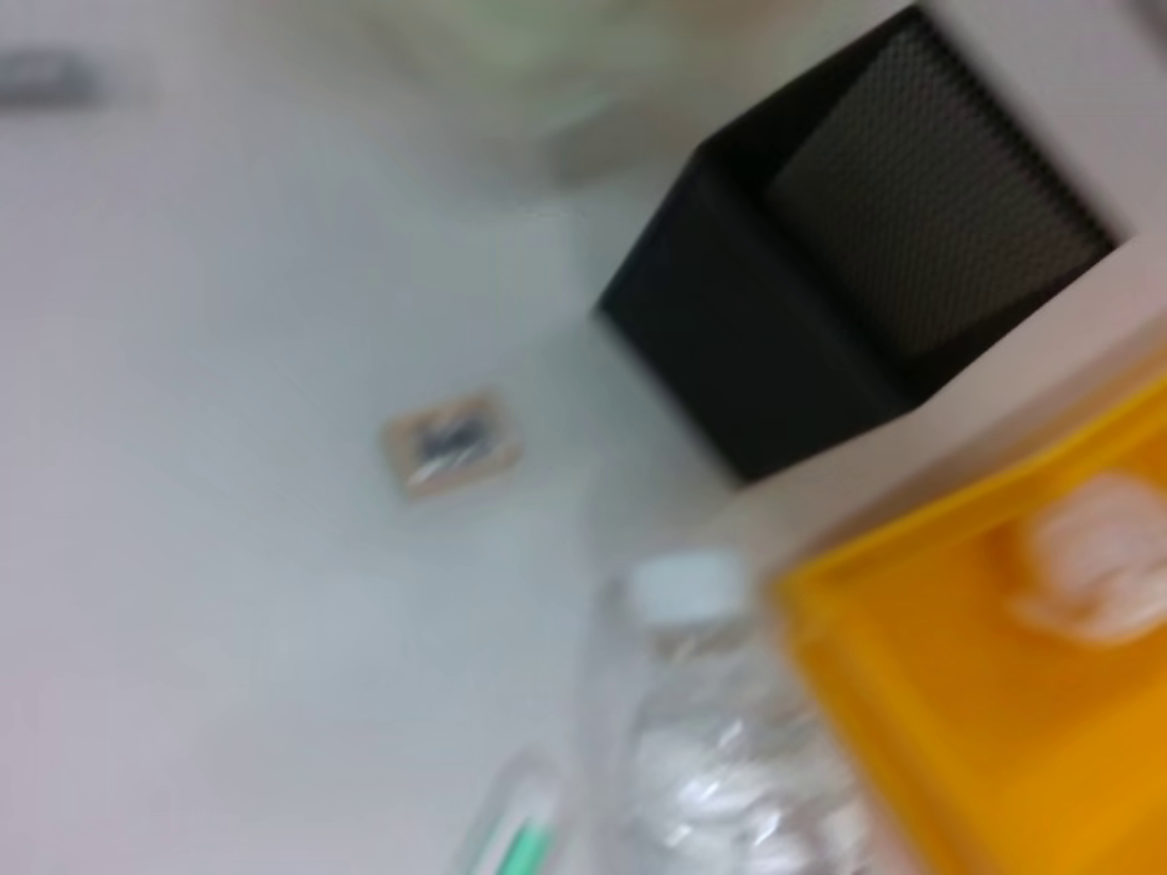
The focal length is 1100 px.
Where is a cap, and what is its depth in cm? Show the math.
Position in the image: (695, 587)
Endpoints: (627, 597), (752, 579)
Size in pixels = sqrt((752 - 627)**2 + (597 - 579)**2) = 126 px
Physical size ~ 3.8 cm
Distance from the camera = focal length * physical size / size in pixels = 1100 * 3.8 / 126 = 33.2 cm
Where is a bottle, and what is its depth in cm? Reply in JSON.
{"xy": [732, 773], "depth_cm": 31.3}
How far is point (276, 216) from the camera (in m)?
0.33
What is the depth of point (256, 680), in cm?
29.2
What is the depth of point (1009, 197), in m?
0.26
